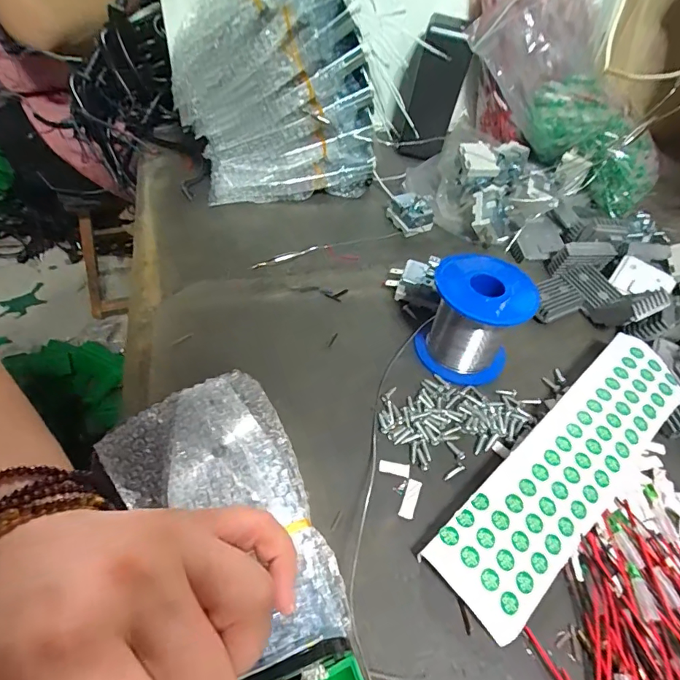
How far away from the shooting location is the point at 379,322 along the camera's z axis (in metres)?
0.337

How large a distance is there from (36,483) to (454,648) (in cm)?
20.1

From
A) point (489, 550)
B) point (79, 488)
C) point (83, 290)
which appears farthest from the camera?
point (83, 290)

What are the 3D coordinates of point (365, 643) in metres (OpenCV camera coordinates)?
(0.012, 0.139, 0.203)

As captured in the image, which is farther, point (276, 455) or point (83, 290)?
point (83, 290)

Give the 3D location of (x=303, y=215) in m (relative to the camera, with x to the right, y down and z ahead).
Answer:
(-0.036, -0.121, 0.431)

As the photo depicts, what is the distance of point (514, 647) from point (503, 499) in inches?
2.58

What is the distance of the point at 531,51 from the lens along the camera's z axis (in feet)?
1.557

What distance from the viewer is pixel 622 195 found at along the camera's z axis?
0.466m

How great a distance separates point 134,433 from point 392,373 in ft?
0.535

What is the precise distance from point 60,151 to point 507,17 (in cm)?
68.4

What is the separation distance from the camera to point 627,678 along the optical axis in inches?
7.67

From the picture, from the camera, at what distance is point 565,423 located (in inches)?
10.53

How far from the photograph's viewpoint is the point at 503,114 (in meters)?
0.519

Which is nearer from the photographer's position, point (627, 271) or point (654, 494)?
point (654, 494)

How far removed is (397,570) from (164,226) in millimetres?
325

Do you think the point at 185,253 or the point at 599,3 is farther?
the point at 599,3

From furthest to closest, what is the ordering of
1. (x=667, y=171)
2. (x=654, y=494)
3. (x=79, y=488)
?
(x=667, y=171), (x=654, y=494), (x=79, y=488)

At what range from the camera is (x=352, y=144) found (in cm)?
42.1

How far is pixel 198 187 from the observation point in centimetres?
43.3

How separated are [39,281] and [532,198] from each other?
1.419 m

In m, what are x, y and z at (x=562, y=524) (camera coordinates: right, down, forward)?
(0.117, 0.097, 0.232)

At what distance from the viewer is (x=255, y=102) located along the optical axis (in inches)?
15.07
